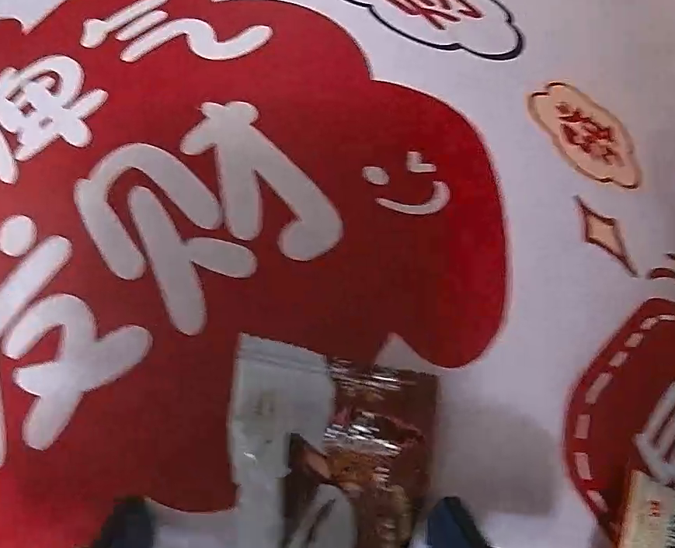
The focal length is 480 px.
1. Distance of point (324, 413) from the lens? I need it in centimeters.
11.2cm.
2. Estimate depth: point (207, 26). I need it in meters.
0.188m.
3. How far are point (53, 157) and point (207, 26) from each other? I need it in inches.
3.5in.
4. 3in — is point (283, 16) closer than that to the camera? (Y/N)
N.
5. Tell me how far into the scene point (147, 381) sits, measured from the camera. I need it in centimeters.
12.4cm.
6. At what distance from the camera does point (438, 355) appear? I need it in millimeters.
134mm.
